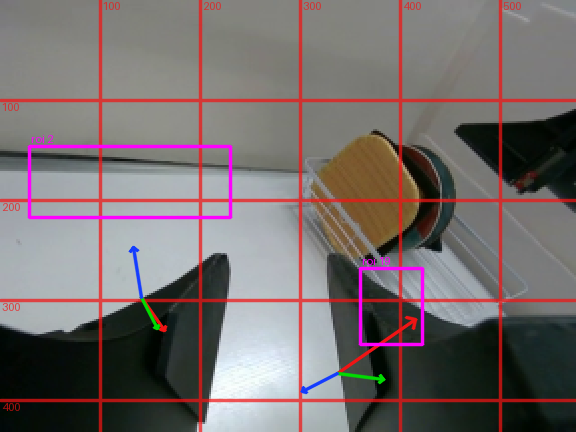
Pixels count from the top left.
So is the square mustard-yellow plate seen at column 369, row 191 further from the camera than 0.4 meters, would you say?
yes

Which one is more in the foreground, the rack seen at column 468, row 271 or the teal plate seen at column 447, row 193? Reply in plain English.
The teal plate is the nearer one.

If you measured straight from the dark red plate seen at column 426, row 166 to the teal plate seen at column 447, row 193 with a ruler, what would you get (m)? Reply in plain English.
Close to 0.062 meters.

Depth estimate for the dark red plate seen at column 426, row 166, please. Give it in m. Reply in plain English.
It's roughly 0.636 meters from the lens.

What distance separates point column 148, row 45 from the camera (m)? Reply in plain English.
0.551 meters.

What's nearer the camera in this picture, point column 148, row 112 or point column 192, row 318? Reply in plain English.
Closer: point column 192, row 318

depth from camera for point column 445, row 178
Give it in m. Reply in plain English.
About 0.634 meters from the camera.

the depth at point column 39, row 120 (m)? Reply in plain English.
Approximately 0.561 meters.

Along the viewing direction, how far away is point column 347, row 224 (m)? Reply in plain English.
Maybe 0.670 meters.

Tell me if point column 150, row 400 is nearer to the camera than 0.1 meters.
yes

